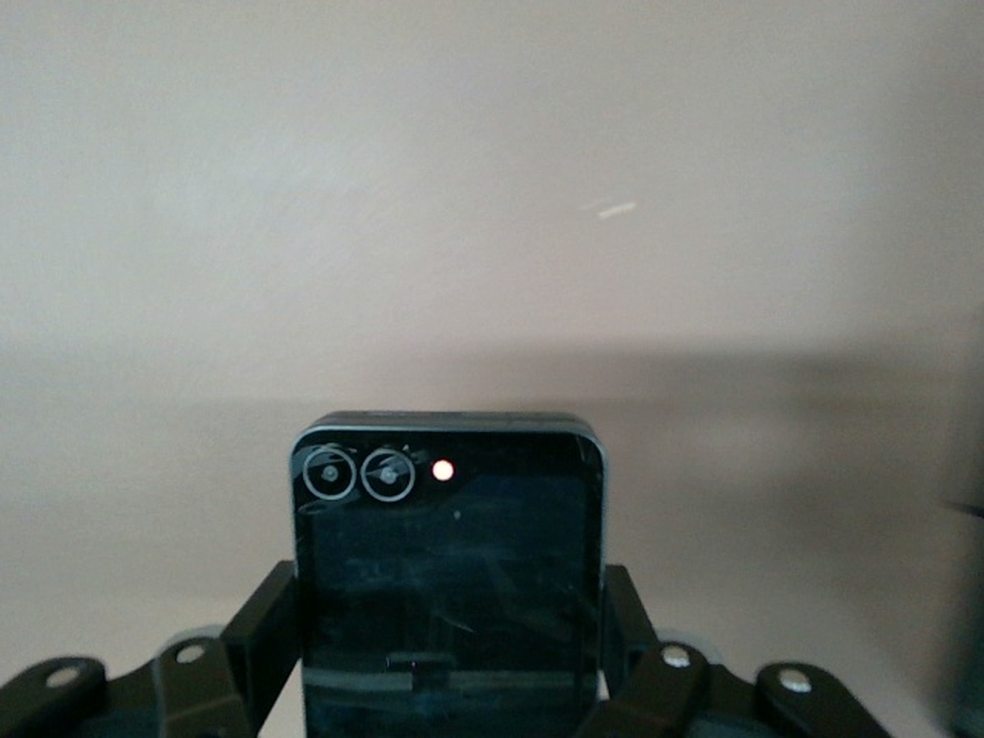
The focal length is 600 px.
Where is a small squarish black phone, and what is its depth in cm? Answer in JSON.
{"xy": [449, 526], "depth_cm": 14.3}
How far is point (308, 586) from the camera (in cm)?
14.3
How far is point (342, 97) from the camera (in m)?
0.231
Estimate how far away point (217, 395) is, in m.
0.250
